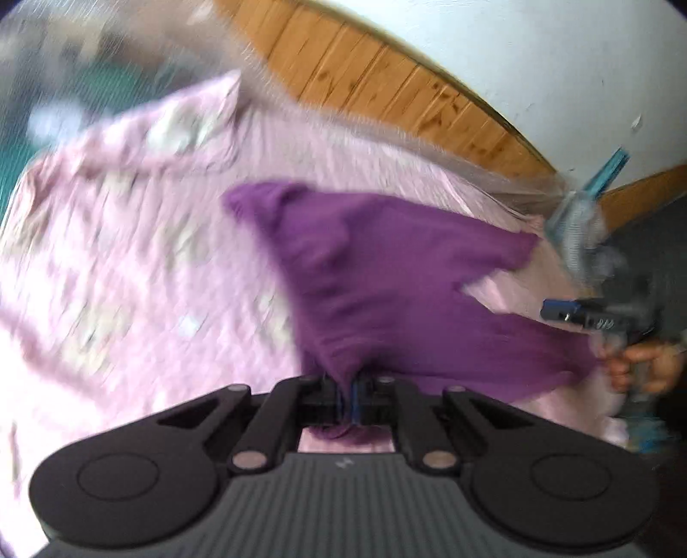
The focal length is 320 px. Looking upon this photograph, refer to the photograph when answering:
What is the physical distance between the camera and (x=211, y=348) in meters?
0.237

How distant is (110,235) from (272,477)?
284 mm

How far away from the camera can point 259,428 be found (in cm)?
7.0

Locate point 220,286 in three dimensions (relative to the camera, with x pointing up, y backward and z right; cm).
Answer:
(0.2, -27.4, -11.5)

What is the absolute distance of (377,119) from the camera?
1.982 ft

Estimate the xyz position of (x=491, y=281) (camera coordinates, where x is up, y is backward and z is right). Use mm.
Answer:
(13, -567, 269)

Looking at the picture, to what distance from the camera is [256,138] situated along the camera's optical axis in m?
0.431

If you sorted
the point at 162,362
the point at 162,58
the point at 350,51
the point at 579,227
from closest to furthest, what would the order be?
1. the point at 162,362
2. the point at 162,58
3. the point at 350,51
4. the point at 579,227

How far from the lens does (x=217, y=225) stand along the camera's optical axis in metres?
0.308

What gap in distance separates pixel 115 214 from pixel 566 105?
3.455 ft

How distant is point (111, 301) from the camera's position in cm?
20.6

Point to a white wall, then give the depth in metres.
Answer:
(558, 65), 0.530 metres

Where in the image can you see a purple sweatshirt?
[387,292]

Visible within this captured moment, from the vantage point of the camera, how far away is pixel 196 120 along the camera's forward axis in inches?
13.58

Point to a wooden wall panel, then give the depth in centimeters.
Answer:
[387, 86], 53.7 centimeters

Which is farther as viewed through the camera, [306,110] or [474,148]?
[474,148]

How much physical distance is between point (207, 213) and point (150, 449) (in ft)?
0.982

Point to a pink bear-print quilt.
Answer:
(129,266)

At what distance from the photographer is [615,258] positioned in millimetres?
1326

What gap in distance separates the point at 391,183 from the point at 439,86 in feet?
0.843

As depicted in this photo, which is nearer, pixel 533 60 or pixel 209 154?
pixel 209 154
